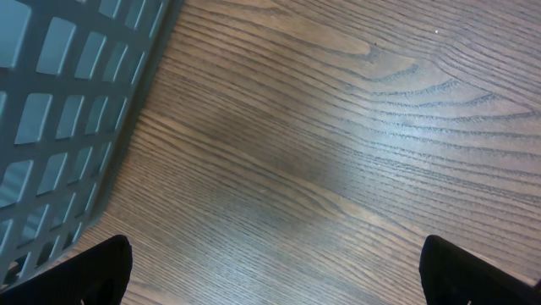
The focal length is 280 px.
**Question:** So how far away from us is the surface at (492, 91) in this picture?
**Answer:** It's roughly 214 mm from the lens.

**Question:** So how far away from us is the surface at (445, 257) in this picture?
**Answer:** It's roughly 74 mm from the lens.

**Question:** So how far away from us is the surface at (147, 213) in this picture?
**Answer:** It's roughly 265 mm from the lens.

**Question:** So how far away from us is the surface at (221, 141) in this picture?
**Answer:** It's roughly 247 mm from the lens.

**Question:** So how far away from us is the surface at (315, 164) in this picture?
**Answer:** It's roughly 239 mm from the lens.

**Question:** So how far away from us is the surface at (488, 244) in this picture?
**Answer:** It's roughly 228 mm from the lens.

